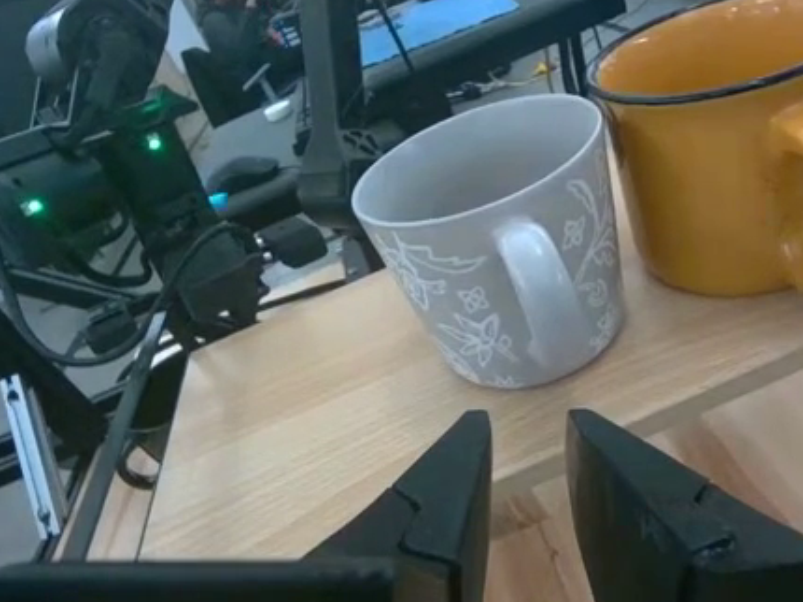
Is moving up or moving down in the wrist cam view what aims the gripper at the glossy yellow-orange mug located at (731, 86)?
Up
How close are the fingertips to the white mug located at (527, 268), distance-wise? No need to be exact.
Approx. 8 centimetres
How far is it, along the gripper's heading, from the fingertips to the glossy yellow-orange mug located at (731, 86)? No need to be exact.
Approx. 11 centimetres
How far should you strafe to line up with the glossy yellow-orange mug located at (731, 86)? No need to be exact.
8 centimetres right
